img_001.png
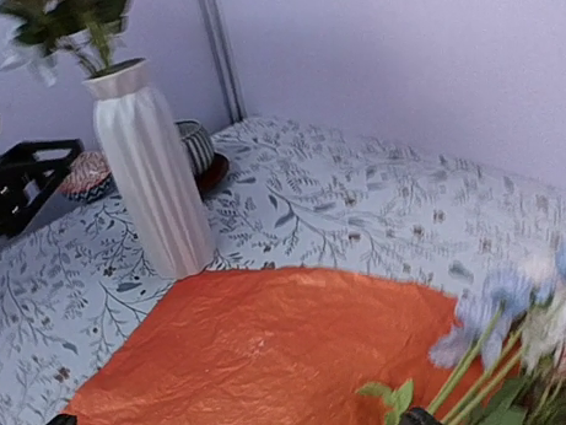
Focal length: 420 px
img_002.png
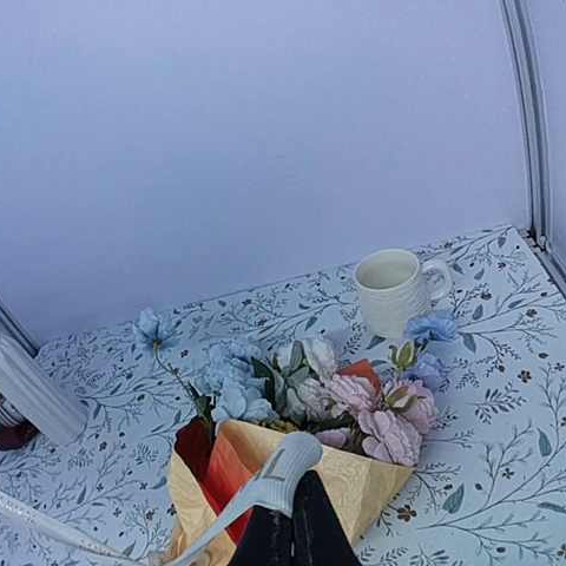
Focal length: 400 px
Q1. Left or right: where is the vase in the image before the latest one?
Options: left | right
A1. left

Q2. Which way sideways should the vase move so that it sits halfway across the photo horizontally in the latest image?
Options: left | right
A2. right

